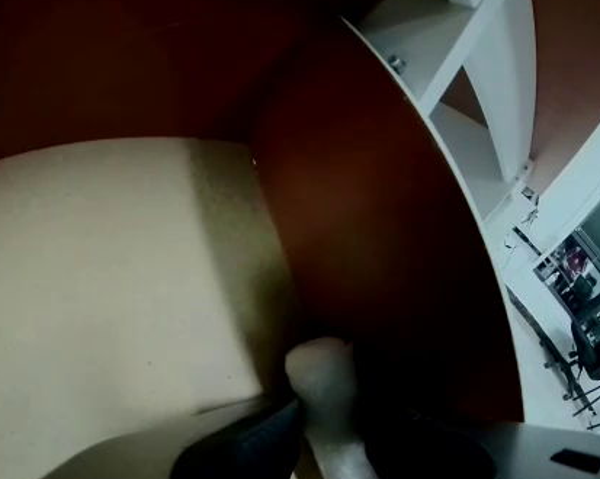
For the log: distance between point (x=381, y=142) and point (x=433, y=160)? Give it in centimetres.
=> 2.3 centimetres
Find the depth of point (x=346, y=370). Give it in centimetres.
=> 9.0 centimetres
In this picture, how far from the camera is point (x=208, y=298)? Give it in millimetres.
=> 111 millimetres
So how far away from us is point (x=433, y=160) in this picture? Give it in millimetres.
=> 69 millimetres
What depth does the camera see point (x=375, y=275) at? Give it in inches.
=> 3.7 inches
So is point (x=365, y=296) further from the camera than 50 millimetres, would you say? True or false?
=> true
